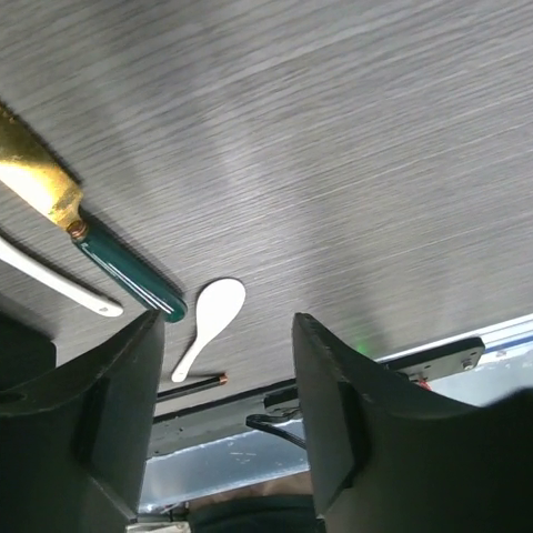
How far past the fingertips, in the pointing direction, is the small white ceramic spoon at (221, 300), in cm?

5.1 cm

